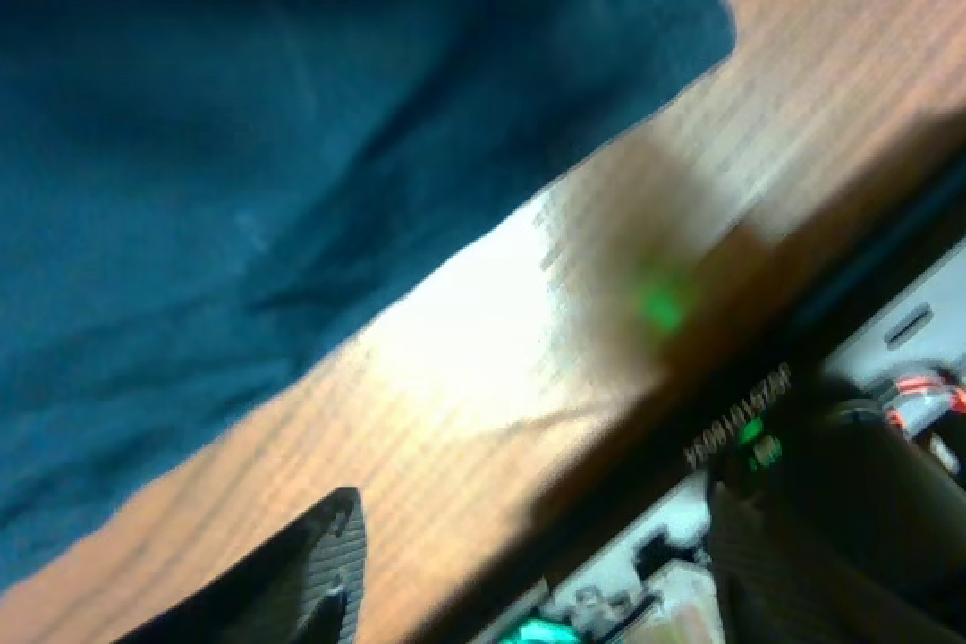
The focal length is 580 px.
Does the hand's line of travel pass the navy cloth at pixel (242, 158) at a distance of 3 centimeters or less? No.
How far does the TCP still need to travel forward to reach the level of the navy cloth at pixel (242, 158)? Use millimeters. Close to 52 millimeters.
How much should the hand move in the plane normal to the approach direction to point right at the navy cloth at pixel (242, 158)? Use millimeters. Move the gripper 61 millimeters to the left and 52 millimeters up.
